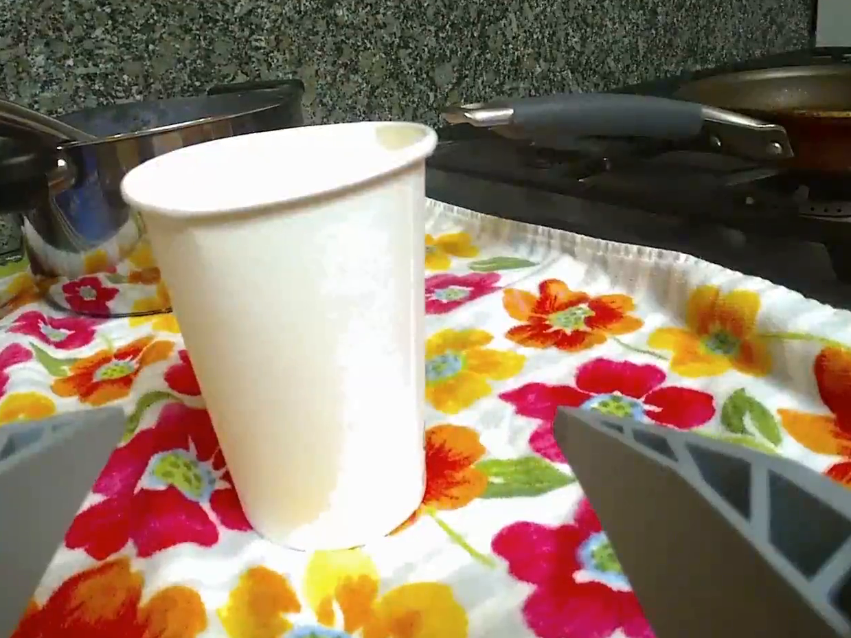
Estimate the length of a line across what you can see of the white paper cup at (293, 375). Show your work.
Real span: about 12.5 cm
Endpoints: (276, 130), (305, 548)
Span in pixels = sqrt((305 - 276)^2 + (548 - 130)^2) = 419 px
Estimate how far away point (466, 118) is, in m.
0.302
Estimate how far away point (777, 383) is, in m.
0.220
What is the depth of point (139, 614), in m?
0.165
